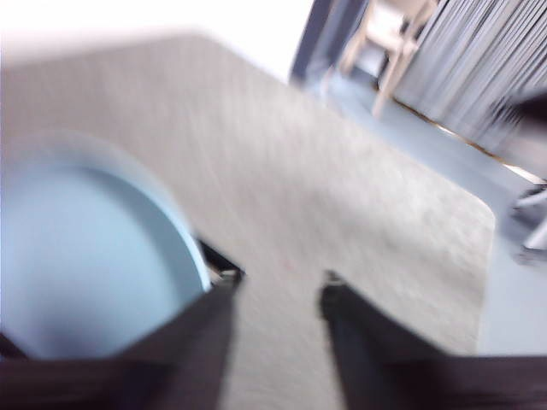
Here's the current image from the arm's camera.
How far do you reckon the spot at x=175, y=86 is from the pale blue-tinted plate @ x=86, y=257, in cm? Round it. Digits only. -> 55
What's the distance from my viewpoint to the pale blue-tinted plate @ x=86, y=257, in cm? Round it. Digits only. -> 30
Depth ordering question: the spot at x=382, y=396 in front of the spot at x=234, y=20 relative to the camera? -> Yes.
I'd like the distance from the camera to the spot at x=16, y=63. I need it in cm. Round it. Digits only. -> 64
